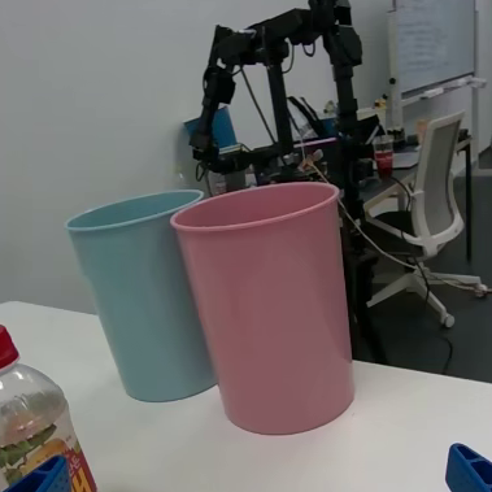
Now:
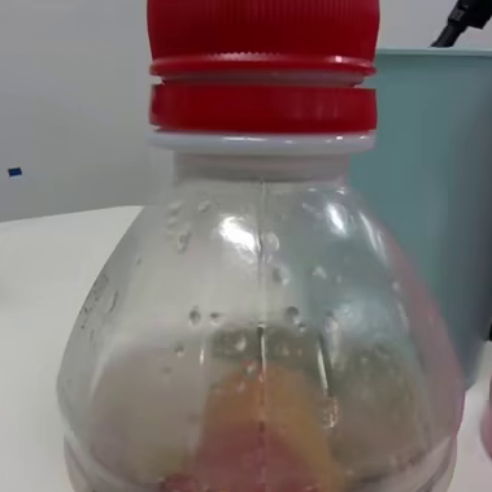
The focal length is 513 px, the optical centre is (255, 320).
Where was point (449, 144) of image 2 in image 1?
[147, 264]
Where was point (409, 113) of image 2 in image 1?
[121, 254]
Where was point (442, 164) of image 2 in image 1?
[148, 273]
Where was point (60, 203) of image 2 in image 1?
out of view
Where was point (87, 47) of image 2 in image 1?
out of view
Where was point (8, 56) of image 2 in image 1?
out of view
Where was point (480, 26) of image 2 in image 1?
[228, 103]
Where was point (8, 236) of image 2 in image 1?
out of view
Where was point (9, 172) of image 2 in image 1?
out of view
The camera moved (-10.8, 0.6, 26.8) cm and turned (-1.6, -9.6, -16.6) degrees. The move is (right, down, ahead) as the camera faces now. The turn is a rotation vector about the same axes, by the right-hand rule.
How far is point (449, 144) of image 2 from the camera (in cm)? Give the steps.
In image 1: (147, 264)
Lens distortion: small
With the camera's turn undone = (147, 264) rotated by (1.6, 9.6, 16.6) degrees = (255, 235)
Parallax in x = 255 − 449 = -194 px
Pixels from centre = 255 − 255 = 0 px
Depth = (focal length × move right − pixels from centre × move ahead) ÷ parallax = (513 × (-10.8) − 0 × 26.8) ÷ (-194) = (-5540.4 − 0) ÷ (-194) = -5540.4 ÷ (-194) = 28.6 cm
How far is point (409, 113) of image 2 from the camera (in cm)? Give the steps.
In image 1: (121, 254)
Lens distortion: small
With the camera's turn undone = (121, 254) rotated by (1.6, 9.6, 16.6) degrees = (234, 219)
Parallax in x = 234 − 409 = -175 px
Pixels from centre = 234 − 255 = -21 px
Depth = (focal length × move right − pixels from centre × move ahead) ÷ parallax = (513 × (-10.8) − (-21) × 26.8) ÷ (-175) = (-5540.4 − (-562.8)) ÷ (-175) = -4977.6 ÷ (-175) = 28.4 cm
